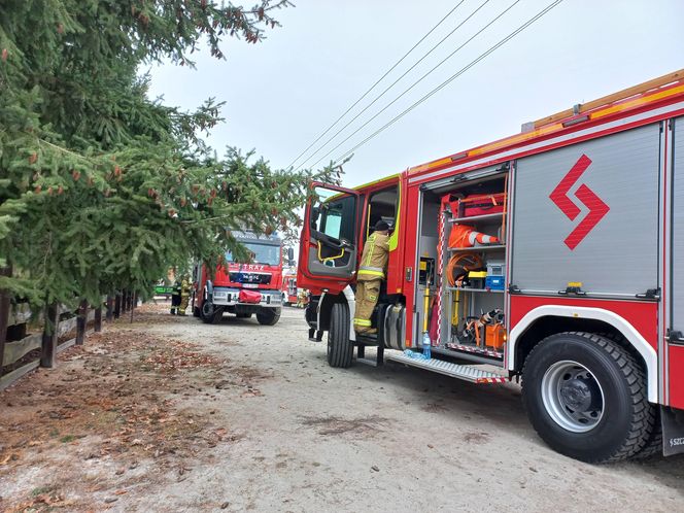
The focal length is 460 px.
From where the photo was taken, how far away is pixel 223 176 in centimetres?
461

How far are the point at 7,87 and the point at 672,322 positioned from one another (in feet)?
17.0

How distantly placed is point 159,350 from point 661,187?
8098 mm

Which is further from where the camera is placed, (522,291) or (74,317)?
(74,317)

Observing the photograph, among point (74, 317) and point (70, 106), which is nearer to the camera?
point (70, 106)

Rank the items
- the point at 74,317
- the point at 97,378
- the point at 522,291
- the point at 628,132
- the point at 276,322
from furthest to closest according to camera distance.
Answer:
the point at 276,322 > the point at 74,317 > the point at 97,378 > the point at 522,291 > the point at 628,132

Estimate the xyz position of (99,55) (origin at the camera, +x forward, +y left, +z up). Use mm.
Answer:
(4555, 2404, 1996)

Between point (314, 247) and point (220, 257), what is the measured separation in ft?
9.65

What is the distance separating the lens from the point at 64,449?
141 inches

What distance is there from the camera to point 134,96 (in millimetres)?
5555

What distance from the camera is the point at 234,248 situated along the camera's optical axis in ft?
15.3

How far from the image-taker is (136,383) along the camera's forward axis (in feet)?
19.3

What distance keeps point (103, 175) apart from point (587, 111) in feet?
13.4

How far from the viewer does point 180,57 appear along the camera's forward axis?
18.8ft

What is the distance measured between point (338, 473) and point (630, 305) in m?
2.53

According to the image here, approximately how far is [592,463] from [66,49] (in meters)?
6.12

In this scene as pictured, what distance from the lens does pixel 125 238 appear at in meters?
3.73

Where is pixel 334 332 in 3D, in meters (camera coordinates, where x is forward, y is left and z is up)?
(7.49, 0.13, -1.23)

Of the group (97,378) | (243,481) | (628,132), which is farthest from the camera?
(97,378)

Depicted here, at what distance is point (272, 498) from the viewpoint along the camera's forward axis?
287 cm

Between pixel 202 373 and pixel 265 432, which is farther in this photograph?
pixel 202 373

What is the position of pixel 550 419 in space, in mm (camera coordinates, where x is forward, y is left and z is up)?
(3965, -1800, -1409)

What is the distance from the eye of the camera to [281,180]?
466 centimetres
